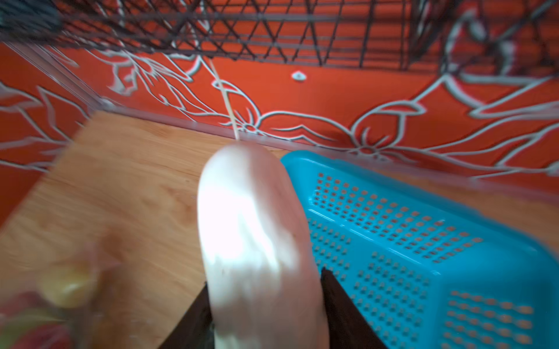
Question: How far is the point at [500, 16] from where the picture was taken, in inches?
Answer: The depth is 6 in.

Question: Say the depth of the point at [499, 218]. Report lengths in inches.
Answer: Maybe 10 in.

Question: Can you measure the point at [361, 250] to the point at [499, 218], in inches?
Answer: They're about 7 in apart.

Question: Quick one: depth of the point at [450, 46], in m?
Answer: The camera is 0.18 m from the point at [450, 46].

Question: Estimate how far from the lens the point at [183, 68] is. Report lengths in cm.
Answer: 34 cm.

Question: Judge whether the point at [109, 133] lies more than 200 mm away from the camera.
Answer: yes

